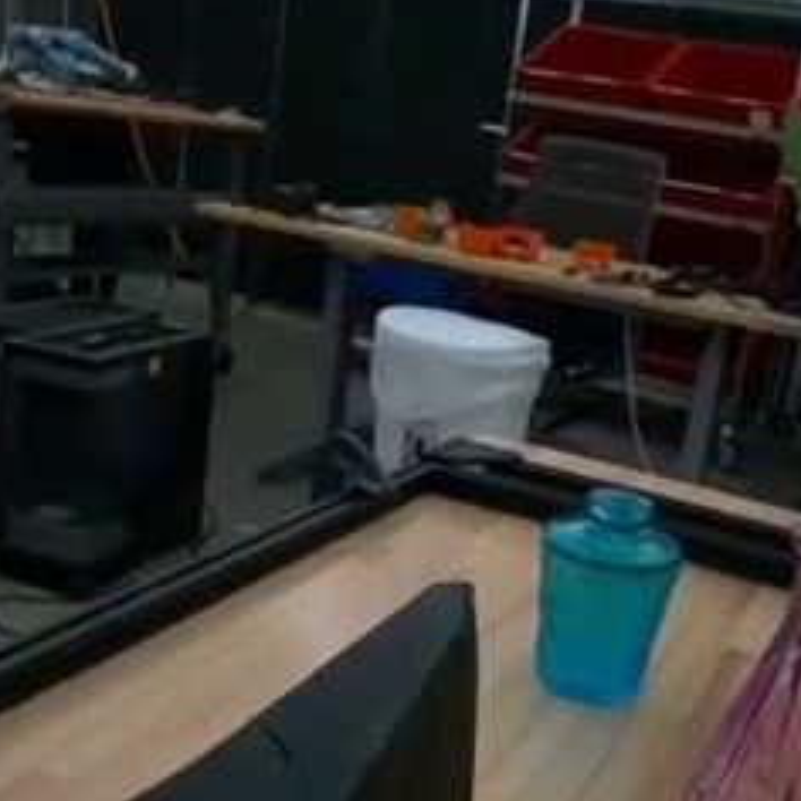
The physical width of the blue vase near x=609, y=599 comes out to 62 millimeters.
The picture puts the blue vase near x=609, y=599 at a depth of 522 millimeters.
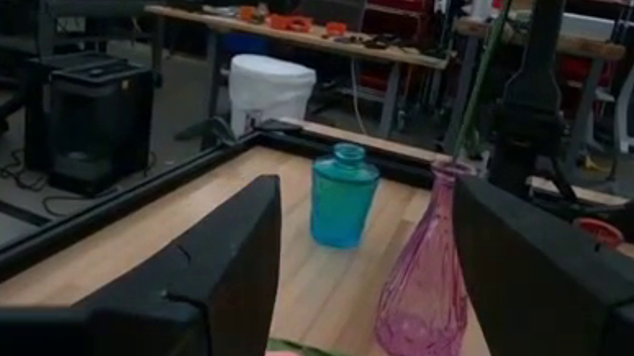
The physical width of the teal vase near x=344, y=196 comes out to 64 millimeters.
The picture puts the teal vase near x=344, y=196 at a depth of 521 millimeters.
